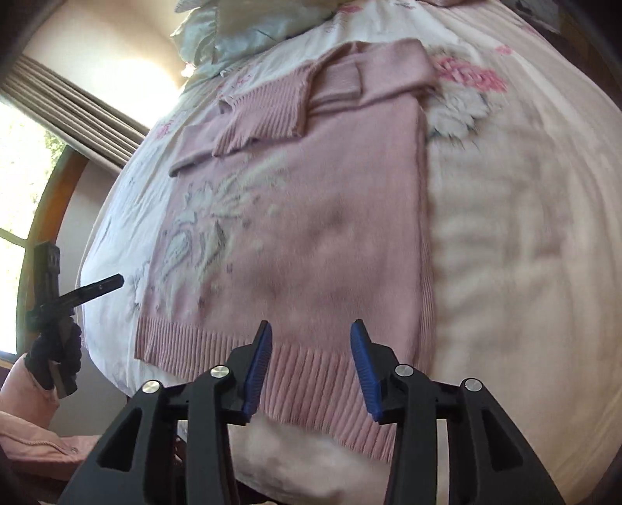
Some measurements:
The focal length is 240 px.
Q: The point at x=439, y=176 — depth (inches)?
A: Roughly 7.4 in.
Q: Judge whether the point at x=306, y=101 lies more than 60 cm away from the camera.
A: no
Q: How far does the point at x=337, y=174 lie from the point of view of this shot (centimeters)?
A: Around 23.8 cm.
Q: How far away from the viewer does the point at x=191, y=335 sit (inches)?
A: Estimated at 10.7 in.
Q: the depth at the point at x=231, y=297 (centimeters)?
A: About 25.8 cm from the camera.
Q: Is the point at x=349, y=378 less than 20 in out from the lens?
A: yes
